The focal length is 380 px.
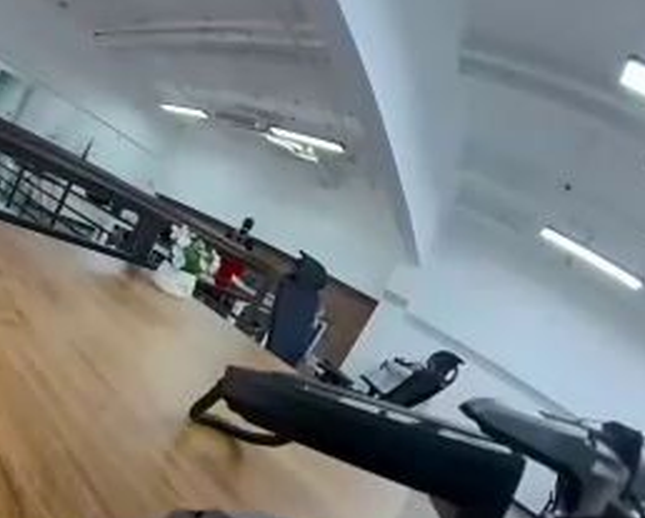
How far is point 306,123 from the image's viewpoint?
5527mm

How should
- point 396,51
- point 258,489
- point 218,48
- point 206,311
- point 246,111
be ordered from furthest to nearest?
point 246,111
point 218,48
point 396,51
point 206,311
point 258,489

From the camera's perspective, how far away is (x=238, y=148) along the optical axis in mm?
6254

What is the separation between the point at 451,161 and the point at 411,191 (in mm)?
1084

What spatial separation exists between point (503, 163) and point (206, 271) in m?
4.445

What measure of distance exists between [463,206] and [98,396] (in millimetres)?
5764

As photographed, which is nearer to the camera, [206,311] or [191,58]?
[206,311]

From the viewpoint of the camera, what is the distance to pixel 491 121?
400.8cm

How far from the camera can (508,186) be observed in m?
4.873

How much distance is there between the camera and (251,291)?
105.47 inches

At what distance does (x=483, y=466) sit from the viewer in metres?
0.195

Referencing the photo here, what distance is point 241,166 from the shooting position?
6187 mm

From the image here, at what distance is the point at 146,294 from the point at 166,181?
236.74 inches

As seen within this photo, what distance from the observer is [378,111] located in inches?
93.77

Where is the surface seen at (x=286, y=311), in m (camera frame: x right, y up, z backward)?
(-0.175, -0.263, -1.916)

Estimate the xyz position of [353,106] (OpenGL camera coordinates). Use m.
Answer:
(0.227, 0.960, -2.463)

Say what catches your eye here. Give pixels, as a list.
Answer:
- phone [376, 436]

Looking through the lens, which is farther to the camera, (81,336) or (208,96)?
(208,96)
